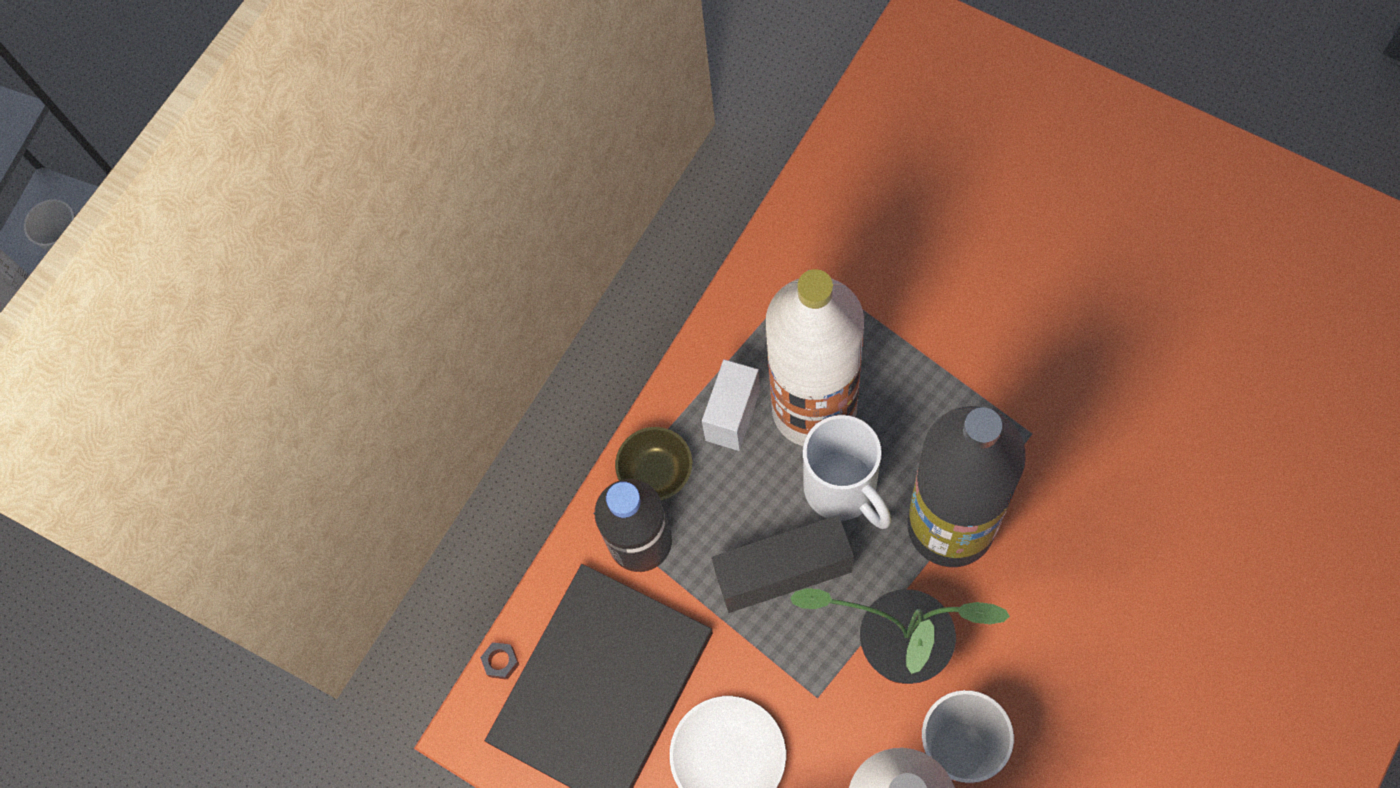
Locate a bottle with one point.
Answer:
(964, 485)

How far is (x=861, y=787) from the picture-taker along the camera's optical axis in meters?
1.250

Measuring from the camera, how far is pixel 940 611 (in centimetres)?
132.4

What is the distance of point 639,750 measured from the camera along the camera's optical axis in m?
1.493

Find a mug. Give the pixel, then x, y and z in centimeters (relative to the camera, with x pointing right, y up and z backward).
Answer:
(843,463), at (14.6, -7.1, -159.7)

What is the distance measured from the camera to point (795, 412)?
1.520 metres

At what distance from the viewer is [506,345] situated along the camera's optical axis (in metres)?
2.098

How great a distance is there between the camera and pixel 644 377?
230.2cm

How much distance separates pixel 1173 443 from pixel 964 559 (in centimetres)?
25.4

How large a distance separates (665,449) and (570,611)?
194mm

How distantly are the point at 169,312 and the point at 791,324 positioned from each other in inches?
21.10

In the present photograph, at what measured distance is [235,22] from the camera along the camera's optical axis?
1258 millimetres

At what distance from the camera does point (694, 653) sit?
1.521 metres

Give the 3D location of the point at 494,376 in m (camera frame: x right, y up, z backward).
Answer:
(-0.277, 0.024, -2.113)

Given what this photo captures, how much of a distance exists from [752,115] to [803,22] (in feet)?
0.604

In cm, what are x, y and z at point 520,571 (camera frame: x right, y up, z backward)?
(-25.3, -25.1, -221.5)

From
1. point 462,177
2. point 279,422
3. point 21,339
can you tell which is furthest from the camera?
point 462,177

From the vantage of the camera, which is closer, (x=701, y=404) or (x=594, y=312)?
(x=701, y=404)

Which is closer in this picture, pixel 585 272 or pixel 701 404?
pixel 701 404
